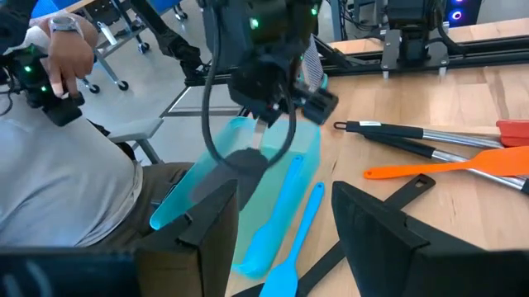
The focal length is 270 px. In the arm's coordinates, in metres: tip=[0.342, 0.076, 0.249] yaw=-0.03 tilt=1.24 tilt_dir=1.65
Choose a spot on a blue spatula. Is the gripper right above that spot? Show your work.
Blue spatula: at (282, 280)
Where the gripper would land: below the image
Gap right in the image ≈ -0.062 m
Gap up in the image ≈ 0.071 m
Image right, in the arm's axes = (cos(yaw), sin(yaw)) = (cos(-0.03), sin(-0.03)) = (1.000, -0.030)
Image up, in the arm's axes = (-sin(yaw), cos(yaw)) = (0.030, 1.000)
Move = gap right × image right + gap up × image up = -0.062 × (1.000, -0.030) + 0.071 × (0.030, 1.000) = (-0.060, 0.073) m
Target = tip + move = (0.342, 0.076) + (-0.060, 0.073) = (0.282, 0.149) m
Distance to move = √((-0.060)² + 0.073²) = 0.094 m
Lined up (within 0.02 m)? 0.094 ≥ 0.02, so no
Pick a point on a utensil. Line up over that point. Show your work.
Utensil: at (504, 162)
Where the gripper would land: below the image
Gap right in the image ≈ 0.245 m
Gap up in the image ≈ 0.181 m
Image right, in the arm's axes = (cos(yaw), sin(yaw)) = (cos(-0.03), sin(-0.03)) = (1.000, -0.030)
Image up, in the arm's axes = (-sin(yaw), cos(yaw)) = (0.030, 1.000)
Move = gap right × image right + gap up × image up = 0.245 × (1.000, -0.030) + 0.181 × (0.030, 1.000) = (0.250, 0.174) m
Target = tip + move = (0.342, 0.076) + (0.250, 0.174) = (0.592, 0.250) m
Distance to move = √(0.250² + 0.174²) = 0.305 m
Already lined up (within 0.02 m)? 0.305 ≥ 0.02, so no
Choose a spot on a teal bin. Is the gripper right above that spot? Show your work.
Teal bin: at (234, 139)
Where the gripper would land: below the image
Gap right in the image ≈ -0.145 m
Gap up in the image ≈ 0.354 m
Image right, in the arm's axes = (cos(yaw), sin(yaw)) = (cos(-0.03), sin(-0.03)) = (1.000, -0.030)
Image up, in the arm's axes = (-sin(yaw), cos(yaw)) = (0.030, 1.000)
Move = gap right × image right + gap up × image up = -0.145 × (1.000, -0.030) + 0.354 × (0.030, 1.000) = (-0.134, 0.358) m
Target = tip + move = (0.342, 0.076) + (-0.134, 0.358) = (0.208, 0.434) m
Distance to move = √((-0.134)² + 0.358²) = 0.382 m
Lined up (within 0.02 m)? 0.382 ≥ 0.02, so no
